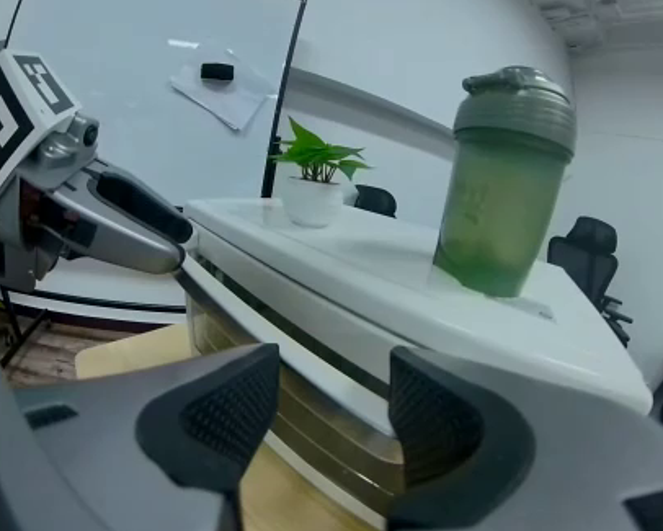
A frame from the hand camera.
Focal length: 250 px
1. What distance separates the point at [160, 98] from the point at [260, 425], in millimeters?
Estimated: 972 millimeters.
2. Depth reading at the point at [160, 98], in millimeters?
Its depth is about 613 millimeters.
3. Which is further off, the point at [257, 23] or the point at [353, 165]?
Farther: the point at [257, 23]
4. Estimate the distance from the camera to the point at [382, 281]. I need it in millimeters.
The point at [382, 281] sits about 149 millimeters away.
